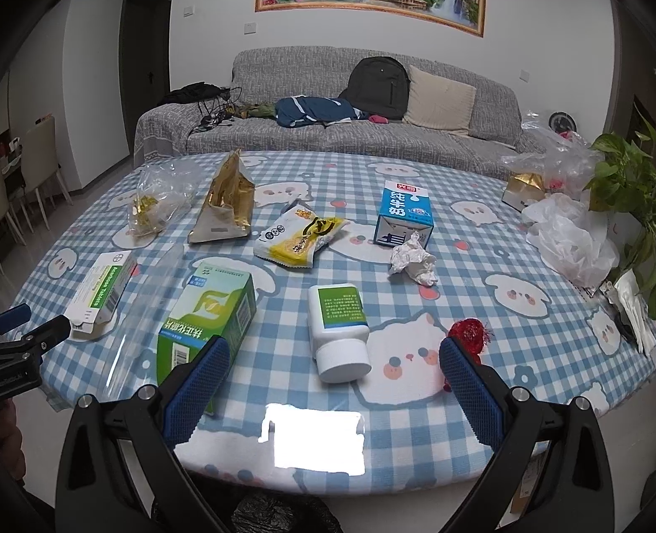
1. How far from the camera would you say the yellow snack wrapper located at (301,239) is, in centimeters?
Roughly 28.5 centimeters
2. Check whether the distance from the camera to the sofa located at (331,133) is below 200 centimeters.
Yep
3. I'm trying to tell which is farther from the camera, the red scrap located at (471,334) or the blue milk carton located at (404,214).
The blue milk carton
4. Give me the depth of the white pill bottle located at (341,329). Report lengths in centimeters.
Roughly 16.9 centimeters
